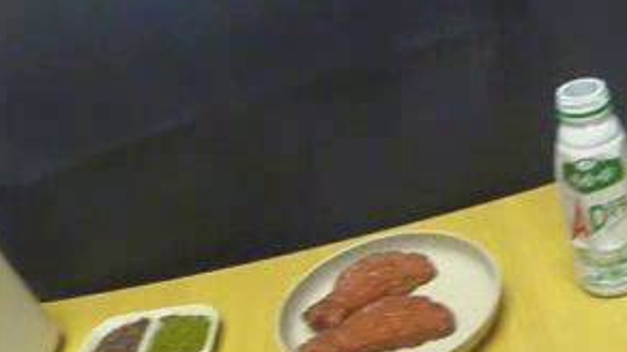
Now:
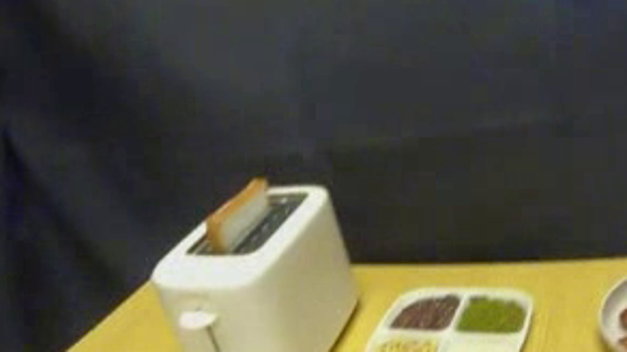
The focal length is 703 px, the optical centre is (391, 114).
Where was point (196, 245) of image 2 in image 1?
out of view
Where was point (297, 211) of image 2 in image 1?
out of view
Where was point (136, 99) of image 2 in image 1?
out of view
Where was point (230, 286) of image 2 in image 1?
out of view
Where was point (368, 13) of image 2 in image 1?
out of view
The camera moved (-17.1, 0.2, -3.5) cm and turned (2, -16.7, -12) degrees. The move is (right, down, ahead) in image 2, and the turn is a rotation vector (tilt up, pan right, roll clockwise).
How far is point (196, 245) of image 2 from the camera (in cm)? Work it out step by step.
Match in image 1: out of view, so can't triangulate
Estimated depth ≈ 64.6 cm
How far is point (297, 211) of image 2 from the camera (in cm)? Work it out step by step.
Match in image 1: out of view, so can't triangulate
Estimated depth ≈ 69.4 cm
